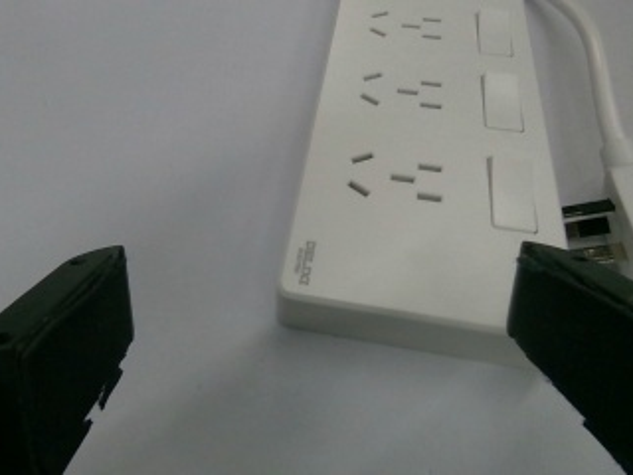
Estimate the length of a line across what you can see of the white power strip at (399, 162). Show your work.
Real size ≈ 8.4 cm
Edge pixels: (310, 147), (556, 190)
Apparent size = sqrt((556 - 310)^2 + (190 - 147)^2) = 250 px
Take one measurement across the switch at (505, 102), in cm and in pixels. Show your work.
Real size ≈ 1.4 cm
Edge pixels: (483, 102), (519, 102)
Apparent size = 519 - 483 = 36 px
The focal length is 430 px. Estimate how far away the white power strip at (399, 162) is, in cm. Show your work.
Distance = focal length * real size / apparent size = 430 * 8.4 / 250 = 14.4 cm
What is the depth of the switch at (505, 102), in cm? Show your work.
Distance = focal length * real size / apparent size = 430 * 1.4 / 36 = 16.7 cm
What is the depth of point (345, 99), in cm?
16.7
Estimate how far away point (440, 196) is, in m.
0.143
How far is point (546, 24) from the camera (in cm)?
22.9
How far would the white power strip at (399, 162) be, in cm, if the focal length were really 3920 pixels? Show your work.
Distance = focal length * real size / apparent size = 3920 * 8.4 / 250 = 131.7 cm
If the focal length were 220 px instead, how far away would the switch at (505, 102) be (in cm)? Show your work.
Distance = focal length * real size / apparent size = 220 * 1.4 / 36 = 8.6 cm
